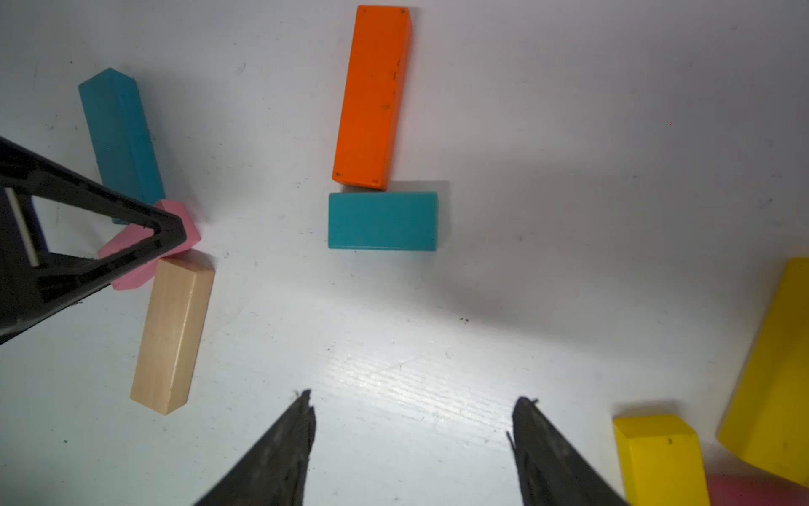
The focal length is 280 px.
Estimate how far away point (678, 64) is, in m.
0.141
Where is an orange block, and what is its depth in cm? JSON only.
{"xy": [383, 27], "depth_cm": 14.8}
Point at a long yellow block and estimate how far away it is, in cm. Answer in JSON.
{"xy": [658, 443], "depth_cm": 13.2}
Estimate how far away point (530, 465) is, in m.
0.085
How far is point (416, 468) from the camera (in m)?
0.164
